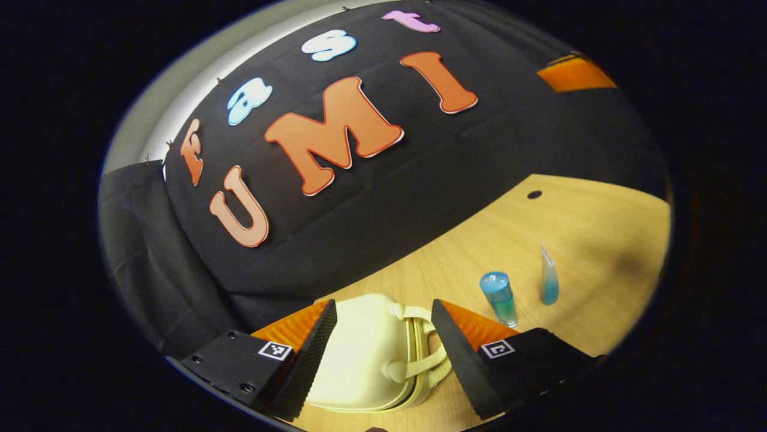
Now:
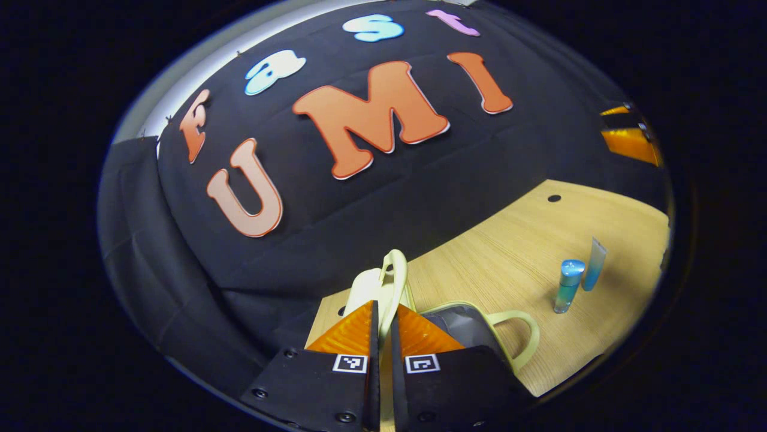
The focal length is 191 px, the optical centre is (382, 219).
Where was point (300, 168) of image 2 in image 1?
[277, 188]
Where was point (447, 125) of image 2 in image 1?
[401, 133]
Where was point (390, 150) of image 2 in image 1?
[349, 165]
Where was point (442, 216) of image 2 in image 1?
[412, 222]
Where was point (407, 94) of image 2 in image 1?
[359, 110]
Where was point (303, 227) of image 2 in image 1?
[287, 237]
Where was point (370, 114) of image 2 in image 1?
[327, 134]
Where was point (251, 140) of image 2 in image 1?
[237, 167]
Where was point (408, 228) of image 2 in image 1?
[381, 235]
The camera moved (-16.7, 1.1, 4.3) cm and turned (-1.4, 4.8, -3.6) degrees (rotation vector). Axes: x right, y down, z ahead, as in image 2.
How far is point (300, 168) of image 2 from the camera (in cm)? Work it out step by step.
Same point in image 1: (277, 188)
Lens distortion: too large to triangulate
Depth by eye ≈ 53.2 cm
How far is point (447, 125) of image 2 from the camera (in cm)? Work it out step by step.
Same point in image 1: (401, 133)
Lens distortion: too large to triangulate
Depth by eye ≈ 52.8 cm
